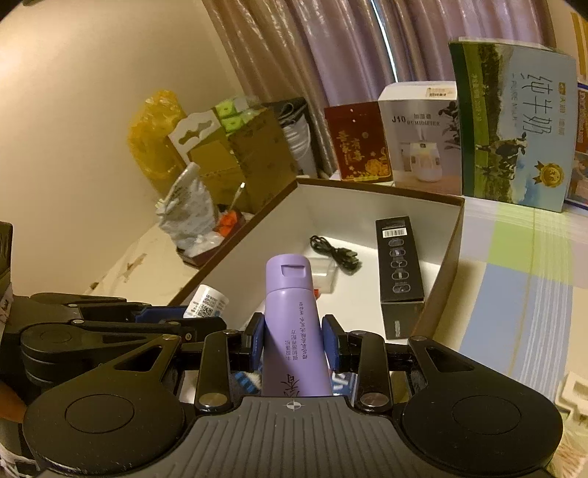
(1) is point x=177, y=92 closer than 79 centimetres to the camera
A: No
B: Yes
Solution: A: No
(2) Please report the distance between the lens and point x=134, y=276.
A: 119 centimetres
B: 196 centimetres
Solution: A: 119 centimetres
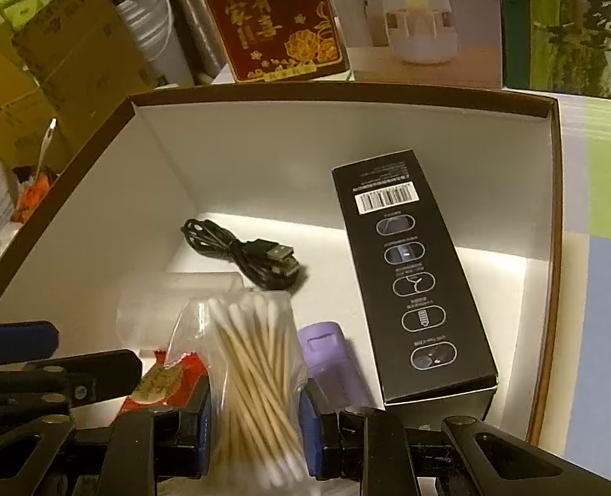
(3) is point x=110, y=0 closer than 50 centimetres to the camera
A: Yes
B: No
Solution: B: No
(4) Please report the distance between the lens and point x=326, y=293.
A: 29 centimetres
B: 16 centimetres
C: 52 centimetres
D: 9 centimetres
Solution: A: 29 centimetres
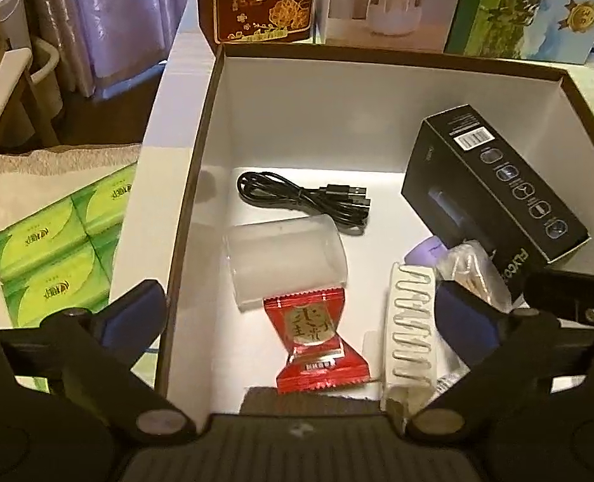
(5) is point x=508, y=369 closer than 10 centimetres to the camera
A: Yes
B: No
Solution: A: Yes
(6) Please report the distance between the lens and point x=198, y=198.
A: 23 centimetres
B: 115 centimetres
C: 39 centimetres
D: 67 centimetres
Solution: A: 23 centimetres
